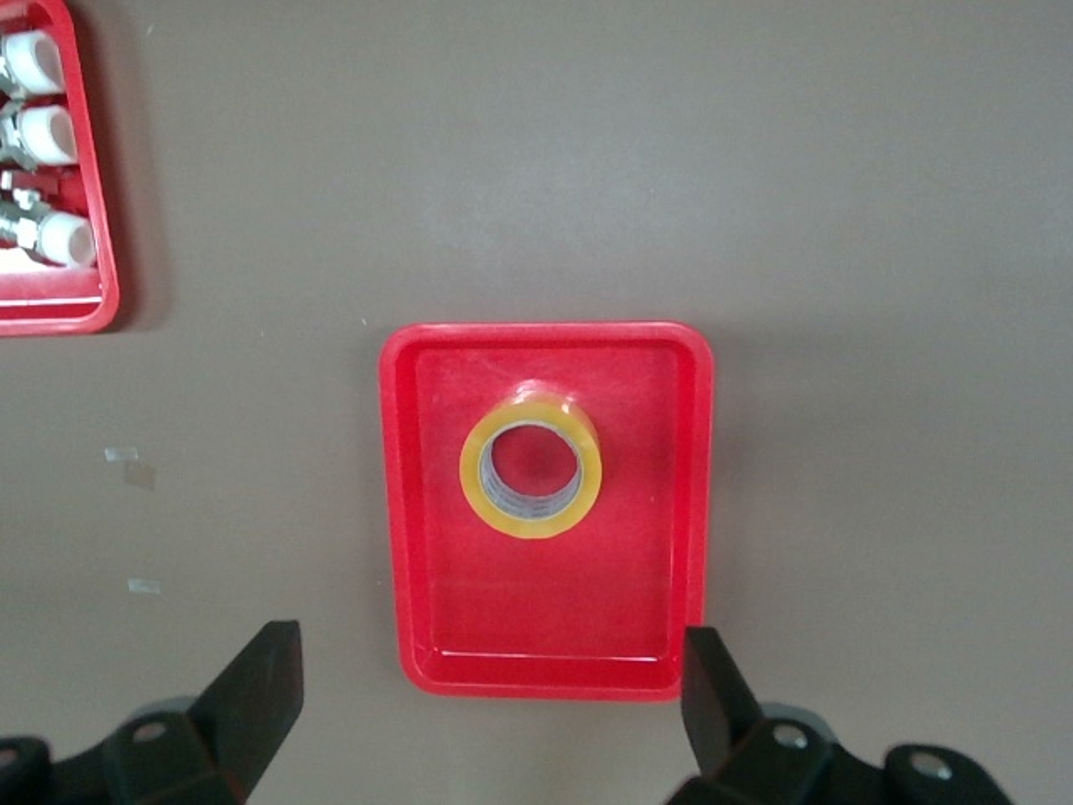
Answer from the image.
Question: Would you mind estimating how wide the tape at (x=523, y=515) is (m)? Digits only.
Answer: 0.115

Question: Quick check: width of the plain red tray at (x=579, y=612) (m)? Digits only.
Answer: 0.262

